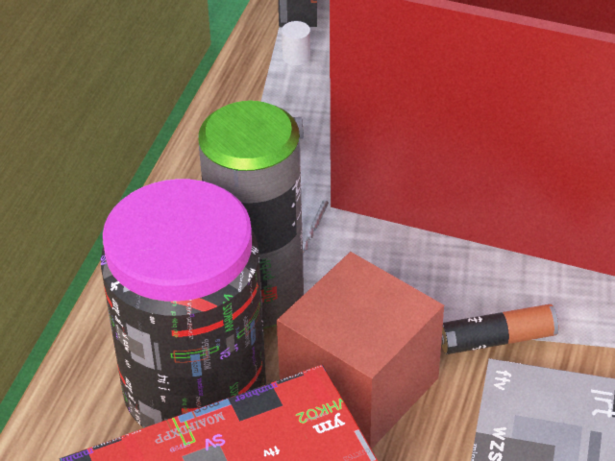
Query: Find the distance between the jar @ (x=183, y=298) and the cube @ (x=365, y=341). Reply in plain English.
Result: Best guess: 10.6cm.
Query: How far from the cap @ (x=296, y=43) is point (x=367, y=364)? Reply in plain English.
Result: Around 31.6cm, point to point.
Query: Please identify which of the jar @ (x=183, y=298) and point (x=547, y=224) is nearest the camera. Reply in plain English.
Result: The jar @ (x=183, y=298).
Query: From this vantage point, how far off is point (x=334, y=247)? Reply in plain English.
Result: Close to 89.7cm.
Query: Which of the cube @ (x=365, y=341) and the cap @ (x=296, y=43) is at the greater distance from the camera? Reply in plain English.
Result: The cap is the farther one.
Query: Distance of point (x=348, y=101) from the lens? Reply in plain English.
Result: Maybe 85.3cm.
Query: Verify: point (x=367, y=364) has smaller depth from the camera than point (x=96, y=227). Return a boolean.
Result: True
